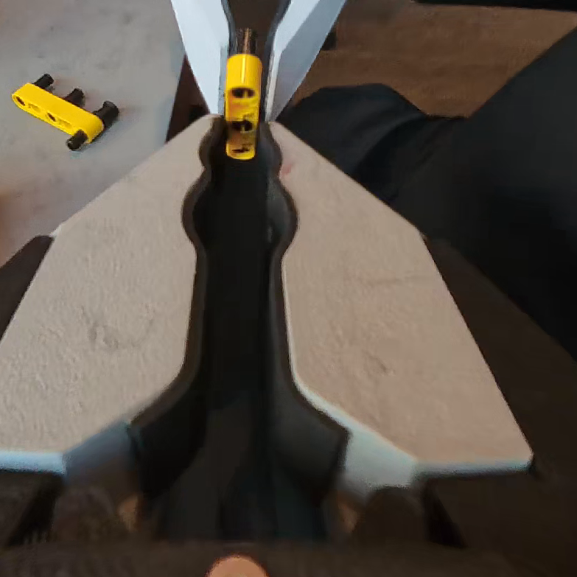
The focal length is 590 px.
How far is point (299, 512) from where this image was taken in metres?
0.161

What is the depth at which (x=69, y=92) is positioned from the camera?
223 millimetres

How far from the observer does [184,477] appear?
0.165 m

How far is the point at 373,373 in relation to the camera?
0.255 feet

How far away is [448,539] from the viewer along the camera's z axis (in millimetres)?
66

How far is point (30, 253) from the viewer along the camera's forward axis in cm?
9.0
